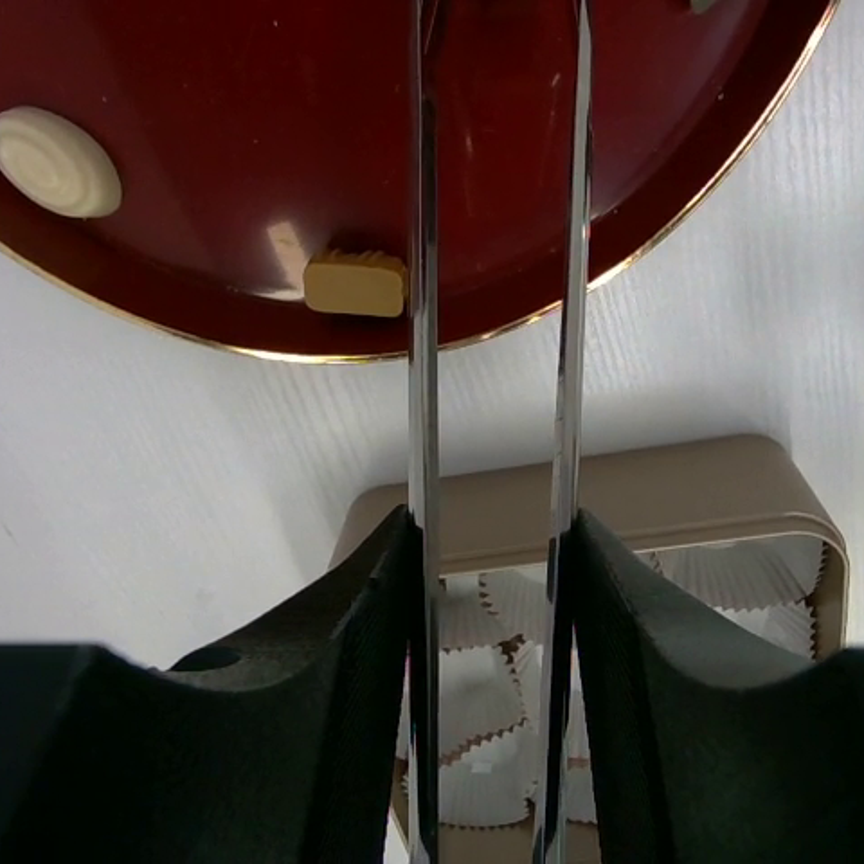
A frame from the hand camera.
(1) Is the cream round candy left or right of the robot hand?
Solution: left
(2) Tell me if the tool tip is pointed at the red plate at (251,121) with no more than 0.044 m of miss. Write 1 for yes and 0 for no.
Solution: 0
(3) Along the approach vector, what's the offset from the TCP to the red plate? In metres, please.
Solution: 0.134 m
(4) Tool tip moves 0.28 m along its heading. Still short of the cream round candy afterwards? Write 1 for yes and 0 for no.
Solution: 0
